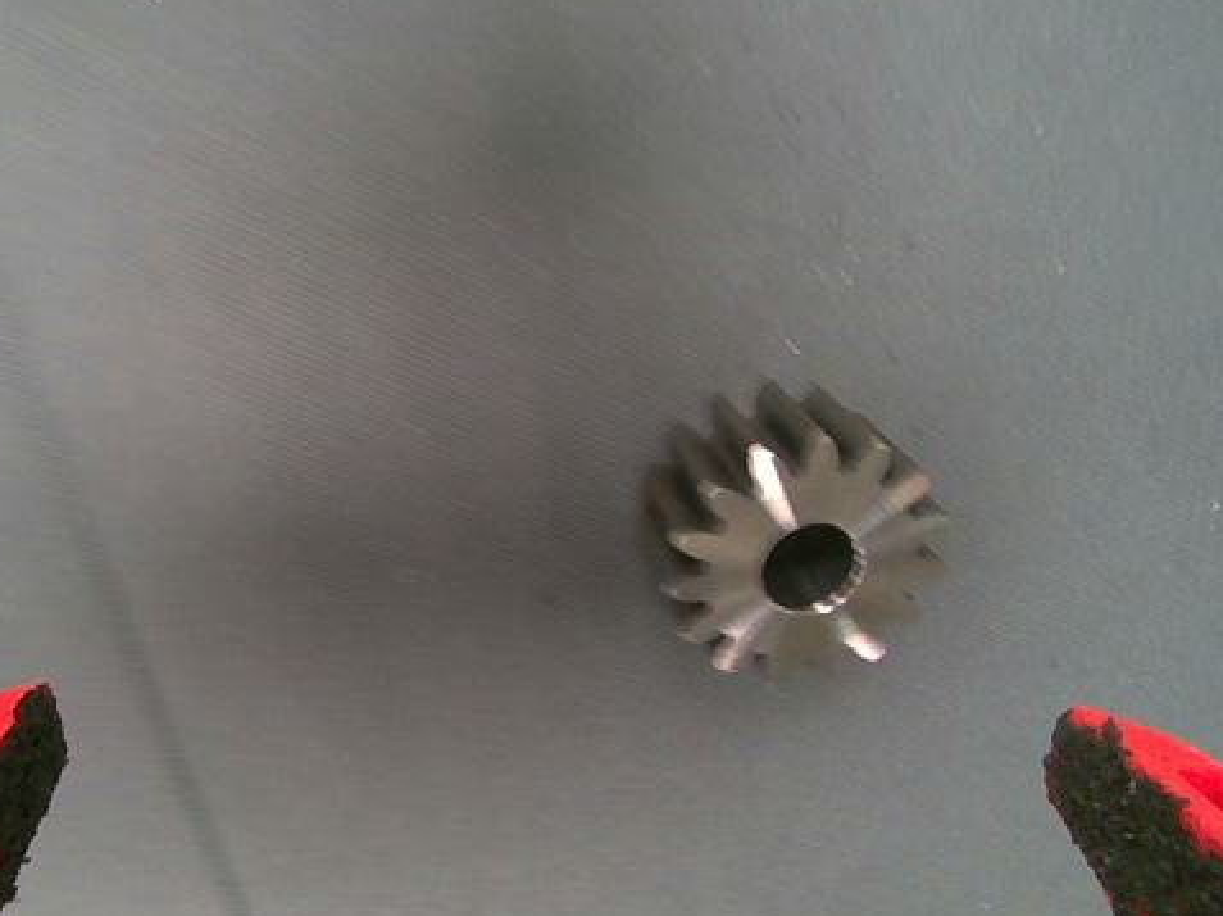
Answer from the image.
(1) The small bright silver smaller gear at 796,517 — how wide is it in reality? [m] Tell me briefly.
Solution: In reality, the small bright silver smaller gear at 796,517 is 0.042 m wide.
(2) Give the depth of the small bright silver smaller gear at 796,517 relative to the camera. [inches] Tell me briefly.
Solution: The small bright silver smaller gear at 796,517 lies at roughly 5.8 in from the camera.
